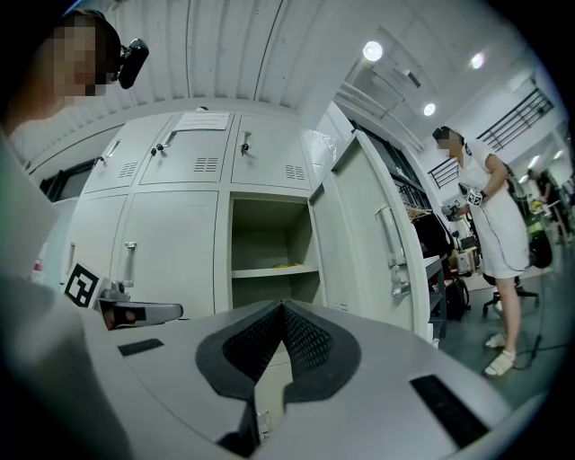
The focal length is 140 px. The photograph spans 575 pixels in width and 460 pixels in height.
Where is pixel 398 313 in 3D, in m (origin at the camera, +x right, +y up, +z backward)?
(0.169, -0.123, -0.152)

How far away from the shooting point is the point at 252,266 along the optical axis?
0.70m

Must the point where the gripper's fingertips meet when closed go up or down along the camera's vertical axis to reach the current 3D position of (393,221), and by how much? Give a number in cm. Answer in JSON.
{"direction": "up", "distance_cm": 6.8}

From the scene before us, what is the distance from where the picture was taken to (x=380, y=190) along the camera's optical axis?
0.641ft

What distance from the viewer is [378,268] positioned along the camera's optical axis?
19.8cm

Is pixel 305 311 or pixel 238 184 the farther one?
pixel 238 184

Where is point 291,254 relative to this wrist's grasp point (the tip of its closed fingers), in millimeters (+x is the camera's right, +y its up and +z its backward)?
(34, -71, -611)

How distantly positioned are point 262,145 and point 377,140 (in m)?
5.12

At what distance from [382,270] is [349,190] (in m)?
0.17

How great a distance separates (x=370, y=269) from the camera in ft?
0.70

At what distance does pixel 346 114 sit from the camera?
2940 mm

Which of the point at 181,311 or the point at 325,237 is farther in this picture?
the point at 325,237

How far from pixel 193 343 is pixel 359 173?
0.31 meters

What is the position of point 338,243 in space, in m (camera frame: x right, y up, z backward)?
(0.115, -0.026, -0.290)

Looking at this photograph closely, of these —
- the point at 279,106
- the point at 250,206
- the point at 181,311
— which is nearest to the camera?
the point at 181,311

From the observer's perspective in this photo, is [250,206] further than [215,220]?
Yes

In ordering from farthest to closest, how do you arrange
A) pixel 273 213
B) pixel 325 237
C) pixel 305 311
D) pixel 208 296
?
1. pixel 273 213
2. pixel 325 237
3. pixel 208 296
4. pixel 305 311

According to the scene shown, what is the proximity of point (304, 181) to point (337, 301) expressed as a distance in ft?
1.25

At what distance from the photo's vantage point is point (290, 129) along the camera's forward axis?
21.54 inches

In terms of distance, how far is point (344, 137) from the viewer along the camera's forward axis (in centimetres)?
165.3

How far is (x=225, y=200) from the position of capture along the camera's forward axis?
1.116 ft

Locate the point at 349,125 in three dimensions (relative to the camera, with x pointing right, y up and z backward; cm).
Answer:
(115.8, 194.0, -197.2)

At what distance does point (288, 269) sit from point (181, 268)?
27.5cm

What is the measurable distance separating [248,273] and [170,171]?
1.259 feet

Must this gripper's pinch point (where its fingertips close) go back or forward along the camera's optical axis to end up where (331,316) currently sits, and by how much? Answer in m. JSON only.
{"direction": "back", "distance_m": 0.034}

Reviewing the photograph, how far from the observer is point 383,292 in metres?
0.18

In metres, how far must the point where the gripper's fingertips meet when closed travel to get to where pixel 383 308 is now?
0.19
